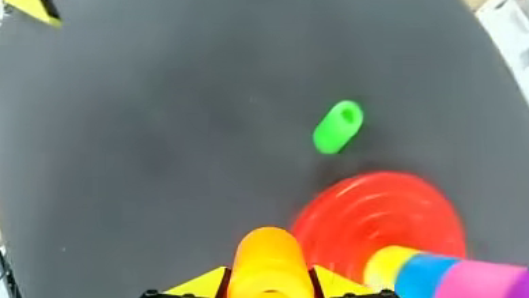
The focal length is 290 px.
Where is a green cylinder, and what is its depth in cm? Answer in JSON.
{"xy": [340, 124], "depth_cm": 19.6}
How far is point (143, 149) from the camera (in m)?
0.233
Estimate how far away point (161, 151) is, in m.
0.234
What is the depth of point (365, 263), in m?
0.207
